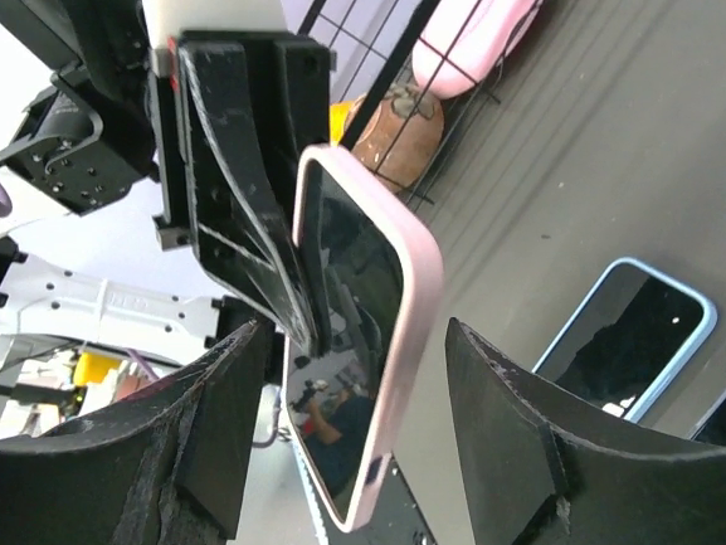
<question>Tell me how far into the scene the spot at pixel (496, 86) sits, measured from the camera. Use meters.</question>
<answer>0.523 m, roughly.</answer>
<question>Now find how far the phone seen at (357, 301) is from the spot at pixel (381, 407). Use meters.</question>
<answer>About 0.034 m.</answer>
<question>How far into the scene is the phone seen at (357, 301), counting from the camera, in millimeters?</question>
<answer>About 155 mm.</answer>
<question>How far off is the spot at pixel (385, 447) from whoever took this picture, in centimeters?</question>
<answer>The spot at pixel (385, 447) sits about 16.7 cm away.</answer>
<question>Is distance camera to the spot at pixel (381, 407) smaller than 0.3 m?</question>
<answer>yep</answer>
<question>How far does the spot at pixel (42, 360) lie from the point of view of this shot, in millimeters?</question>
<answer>786 mm from the camera.</answer>
